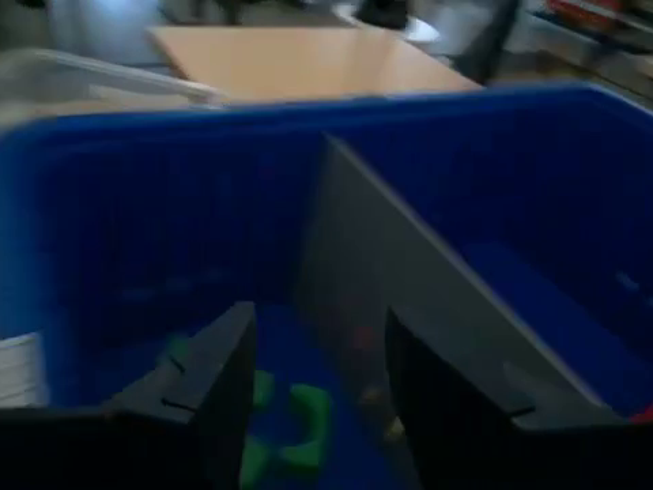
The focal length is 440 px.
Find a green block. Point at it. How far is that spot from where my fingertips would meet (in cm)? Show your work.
Where the fingertips would meet: pixel (320, 321), depth ~ 10.9 cm
Green block: pixel (264, 380), depth ~ 35.7 cm
Forward = object depth - fingertip depth = 35.7 - 10.9 = 24.8 cm
Right of the fingertips ~ -2.1 cm
Down from the fingertips ~ 9.0 cm
Distance = sqrt(forward**2 + right**2 + down**2) = sqrt(24.8**2 + (-2.1)**2 + 9.0**2) = 26.5 cm
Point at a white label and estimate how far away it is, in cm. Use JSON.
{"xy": [7, 360], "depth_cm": 14.6}
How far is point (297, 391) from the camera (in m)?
0.34
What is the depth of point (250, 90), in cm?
83.4
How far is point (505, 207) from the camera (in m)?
0.51
